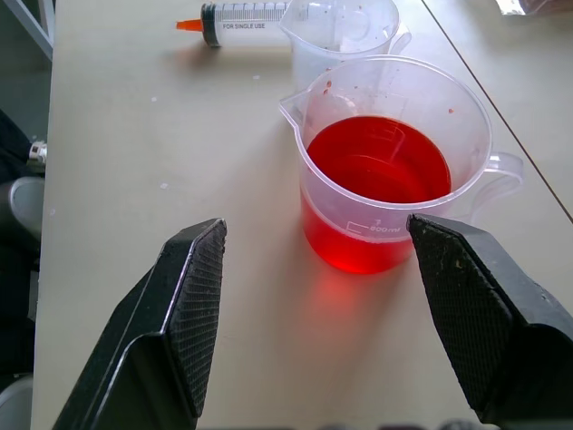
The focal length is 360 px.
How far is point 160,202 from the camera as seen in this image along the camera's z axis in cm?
27.5

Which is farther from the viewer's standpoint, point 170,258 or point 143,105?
point 143,105

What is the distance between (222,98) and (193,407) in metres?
0.291

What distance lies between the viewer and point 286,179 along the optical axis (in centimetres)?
28.1

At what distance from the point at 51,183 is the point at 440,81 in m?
0.294

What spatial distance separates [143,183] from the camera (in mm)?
283

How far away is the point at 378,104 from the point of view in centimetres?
21.1

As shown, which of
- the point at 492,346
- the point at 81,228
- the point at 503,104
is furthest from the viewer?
the point at 503,104

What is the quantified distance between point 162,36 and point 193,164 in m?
0.163

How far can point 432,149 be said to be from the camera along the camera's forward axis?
211 millimetres

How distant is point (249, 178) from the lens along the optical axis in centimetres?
28.2

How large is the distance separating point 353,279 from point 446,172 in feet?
0.301

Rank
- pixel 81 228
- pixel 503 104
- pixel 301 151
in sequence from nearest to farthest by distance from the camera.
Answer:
pixel 301 151, pixel 81 228, pixel 503 104

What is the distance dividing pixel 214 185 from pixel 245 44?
0.514ft

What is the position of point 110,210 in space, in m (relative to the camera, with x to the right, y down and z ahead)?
(-0.137, -0.004, 0.275)

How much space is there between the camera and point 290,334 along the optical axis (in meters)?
0.230

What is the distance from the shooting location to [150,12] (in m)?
0.376

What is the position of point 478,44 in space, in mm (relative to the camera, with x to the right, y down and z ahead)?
(186, -165, 345)

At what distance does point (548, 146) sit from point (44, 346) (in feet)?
1.326

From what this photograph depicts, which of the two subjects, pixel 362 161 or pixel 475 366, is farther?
pixel 362 161

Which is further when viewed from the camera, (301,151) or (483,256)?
(301,151)

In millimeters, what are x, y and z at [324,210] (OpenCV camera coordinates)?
(19, -2, 184)

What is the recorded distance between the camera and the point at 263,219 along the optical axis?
266 millimetres
